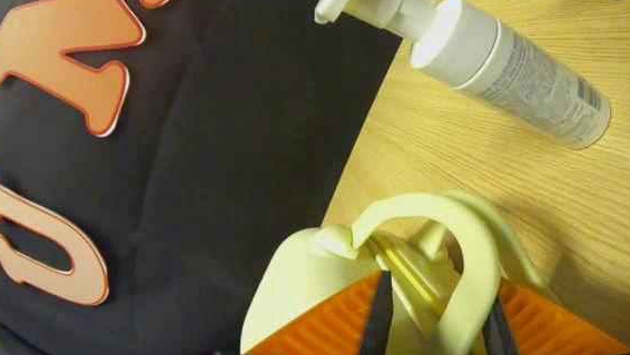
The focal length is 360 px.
Let me know whether the spot at 233,61 is farther from the camera than 100 centimeters.
Options: Yes | No
Answer:
No
what is distance between the spot at 544,216 and the spot at 561,236
Options: 4.7 centimeters | 2.4 centimeters
Answer:
2.4 centimeters
What depth does the camera see the spot at 561,236 at?
Options: 10.9 centimeters | 19.0 centimeters
Answer:
19.0 centimeters
Is it more than 28 centimeters from the camera to the spot at 486,38?
Options: Yes | No
Answer:
No
In this image, which is closer: the spot at 386,153 or the spot at 544,216?
Options: the spot at 386,153 | the spot at 544,216
Answer:
the spot at 544,216
Report the point-to-point distance between the spot at 386,121 and the spot at 233,61.
Options: 66.8 centimeters | 43.7 centimeters | 28.5 centimeters | 18.7 centimeters
Answer:
28.5 centimeters
Check whether the distance from the camera to the spot at 386,121 exceeds 70 centimeters.
Options: No | Yes
Answer:
No
